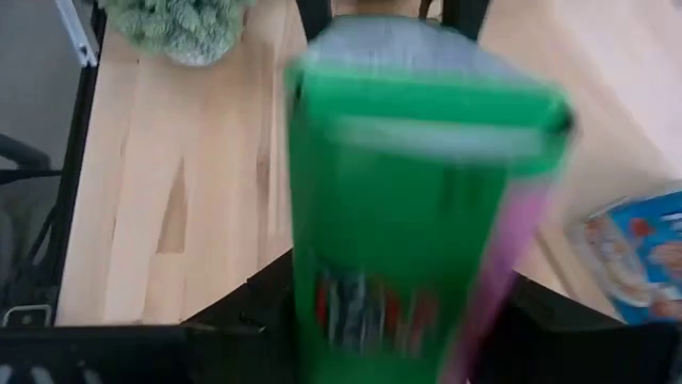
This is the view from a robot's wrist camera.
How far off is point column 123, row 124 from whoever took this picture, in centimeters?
That's 42cm.

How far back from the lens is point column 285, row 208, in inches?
That's 15in.

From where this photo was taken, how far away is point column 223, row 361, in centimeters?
It's roughly 4cm from the lens.

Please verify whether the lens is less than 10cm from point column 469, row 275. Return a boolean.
true

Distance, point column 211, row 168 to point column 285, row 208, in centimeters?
10cm or so.

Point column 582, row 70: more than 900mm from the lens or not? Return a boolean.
false

